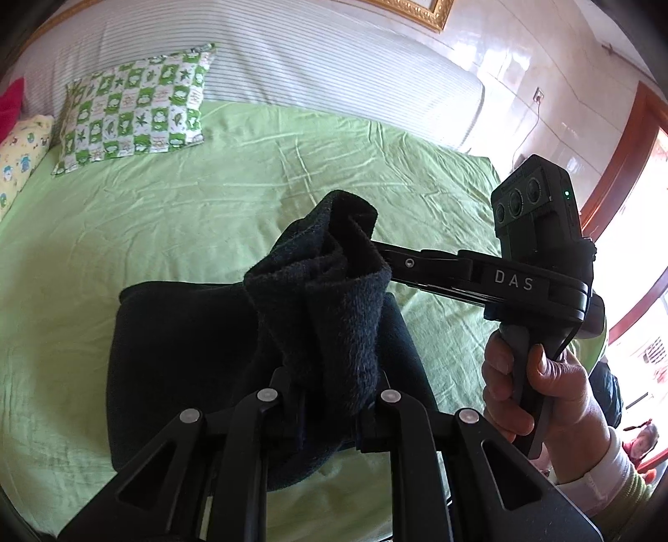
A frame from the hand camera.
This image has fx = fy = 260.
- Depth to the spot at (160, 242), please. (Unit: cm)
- 26.6 centimetres from the camera.
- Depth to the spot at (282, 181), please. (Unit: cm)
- 40.6 centimetres from the camera.
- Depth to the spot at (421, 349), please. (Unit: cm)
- 25.0 centimetres from the camera.
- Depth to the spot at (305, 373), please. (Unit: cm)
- 8.9 centimetres from the camera.
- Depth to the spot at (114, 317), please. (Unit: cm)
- 19.6 centimetres from the camera.
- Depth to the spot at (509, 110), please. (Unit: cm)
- 75.1 centimetres from the camera.
